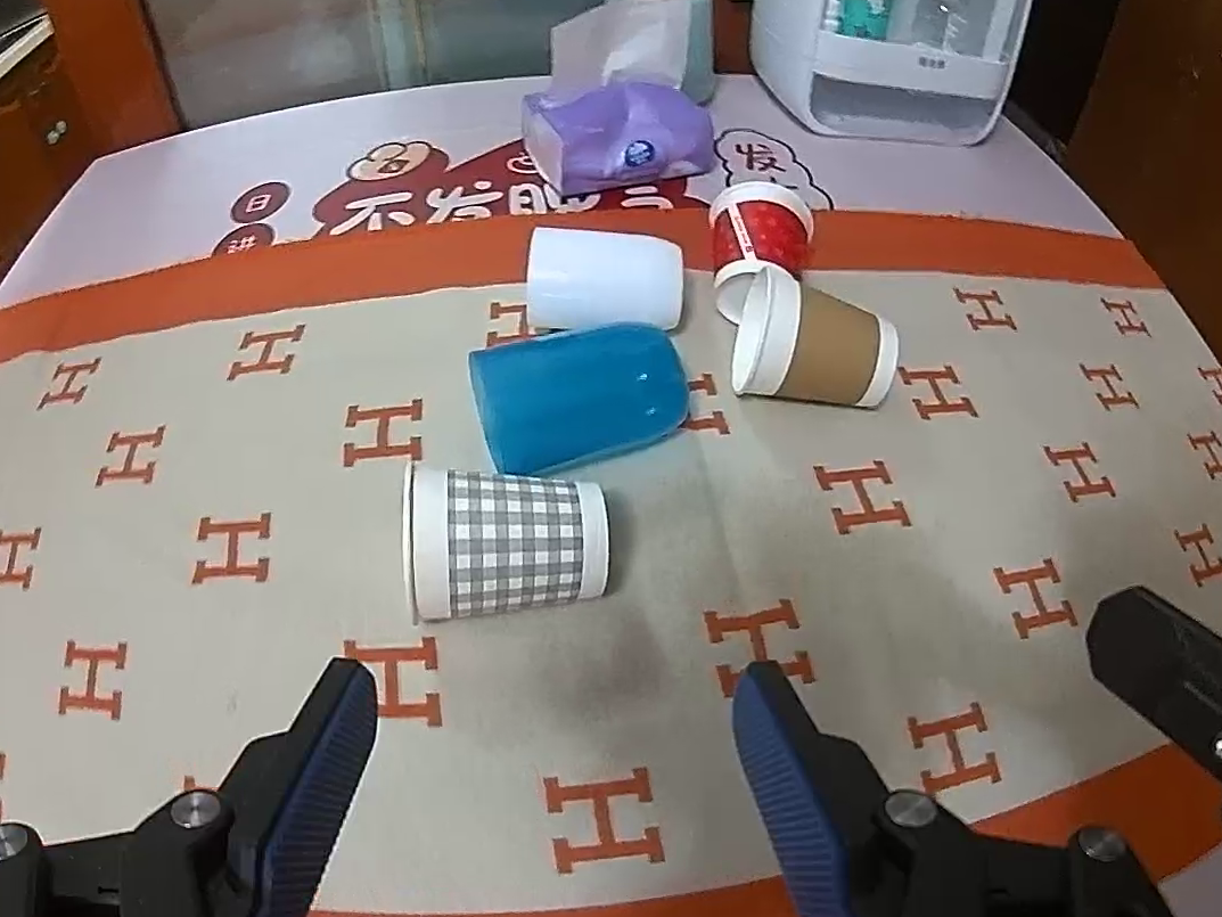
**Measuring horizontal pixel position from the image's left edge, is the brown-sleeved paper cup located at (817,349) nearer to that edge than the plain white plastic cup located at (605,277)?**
No.

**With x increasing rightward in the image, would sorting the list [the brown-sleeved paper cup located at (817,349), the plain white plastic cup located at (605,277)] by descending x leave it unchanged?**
Yes.

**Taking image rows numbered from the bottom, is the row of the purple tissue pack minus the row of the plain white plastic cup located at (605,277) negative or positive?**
Positive.

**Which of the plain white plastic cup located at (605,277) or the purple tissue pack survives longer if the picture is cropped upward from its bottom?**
The purple tissue pack.

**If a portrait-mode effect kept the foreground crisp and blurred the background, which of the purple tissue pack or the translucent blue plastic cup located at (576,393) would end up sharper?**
The translucent blue plastic cup.

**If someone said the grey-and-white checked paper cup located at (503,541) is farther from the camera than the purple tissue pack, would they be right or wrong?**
Wrong.

